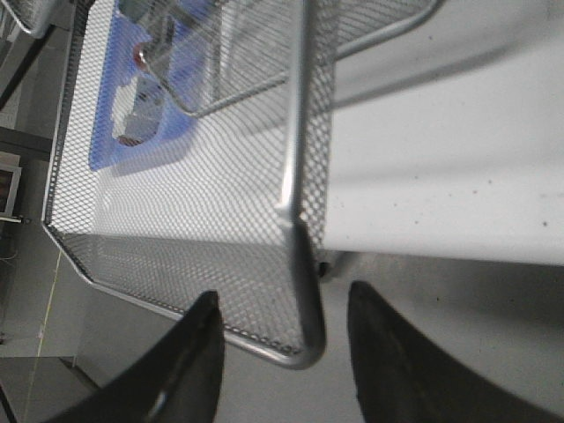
What is the distance between the camera and point (508, 202) (mm)?
I'd say 186 mm.
What's the camera depth reading for point (287, 158) (mm)?
Its depth is about 96 mm.
How far does point (218, 392) lie from the point of view of this shot (mm)?
104 mm from the camera.
Roughly how much farther back than point (556, 238) is point (444, 50) (mm)?
My estimate is 51 mm.
